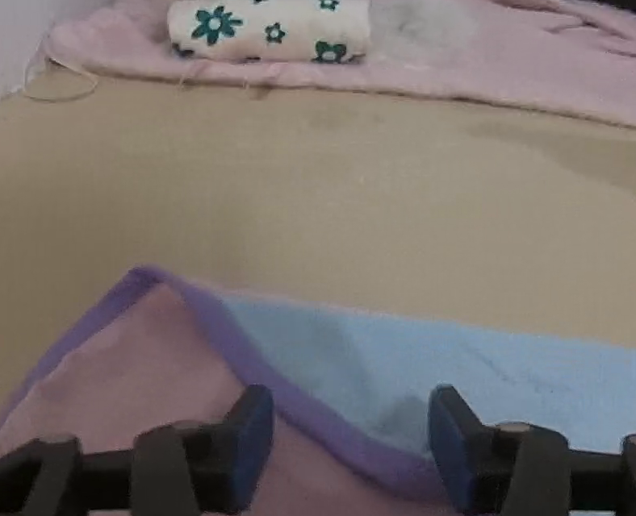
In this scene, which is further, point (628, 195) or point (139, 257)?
point (628, 195)

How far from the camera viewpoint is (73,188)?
0.925 feet

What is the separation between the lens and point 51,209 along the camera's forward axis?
26.4 centimetres

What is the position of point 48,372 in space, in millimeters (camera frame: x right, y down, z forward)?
(-89, 37, 181)

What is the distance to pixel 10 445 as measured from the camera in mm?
156

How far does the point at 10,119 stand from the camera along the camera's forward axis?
1.150ft

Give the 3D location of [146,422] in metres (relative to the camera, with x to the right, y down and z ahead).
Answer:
(-0.052, 0.049, 0.170)

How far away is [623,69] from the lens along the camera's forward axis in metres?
0.535

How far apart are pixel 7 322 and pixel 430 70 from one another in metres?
0.349

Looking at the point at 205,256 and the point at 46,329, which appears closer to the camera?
the point at 46,329

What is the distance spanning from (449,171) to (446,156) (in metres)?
0.017

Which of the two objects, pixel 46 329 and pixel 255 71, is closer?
pixel 46 329

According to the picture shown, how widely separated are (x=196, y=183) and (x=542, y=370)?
0.188 metres

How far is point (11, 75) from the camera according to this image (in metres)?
0.389

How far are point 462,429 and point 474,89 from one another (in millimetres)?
363

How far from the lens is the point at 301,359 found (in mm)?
190

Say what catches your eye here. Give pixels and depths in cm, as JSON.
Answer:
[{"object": "pink blanket", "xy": [555, 56], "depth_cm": 50.6}, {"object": "garment", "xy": [596, 403], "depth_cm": 17.0}, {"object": "beige table", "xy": [353, 193], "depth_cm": 29.4}]

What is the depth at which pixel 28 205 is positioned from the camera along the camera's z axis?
0.871ft
